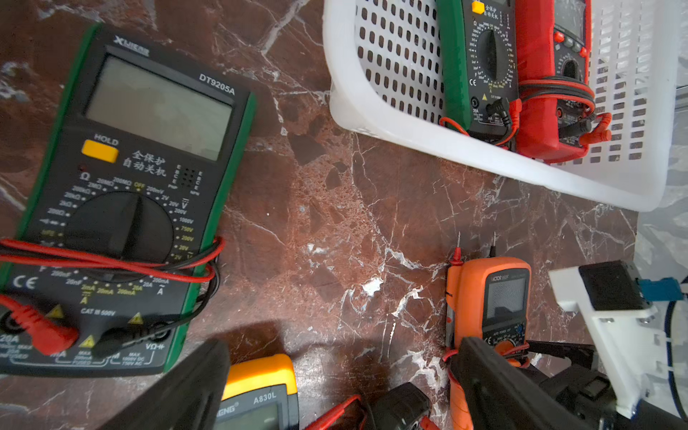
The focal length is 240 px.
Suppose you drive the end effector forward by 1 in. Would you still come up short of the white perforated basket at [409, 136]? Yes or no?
Yes
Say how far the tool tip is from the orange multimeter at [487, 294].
7.4 in
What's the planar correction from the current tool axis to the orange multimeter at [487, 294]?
5.4 in to the right and 3.0 in down
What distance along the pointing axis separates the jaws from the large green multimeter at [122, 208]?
2.0 in
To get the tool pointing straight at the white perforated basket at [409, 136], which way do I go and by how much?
1.2 in to the right and 2.7 in up
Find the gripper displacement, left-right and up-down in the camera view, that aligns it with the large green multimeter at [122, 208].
4.5 in to the left and 1.3 in up
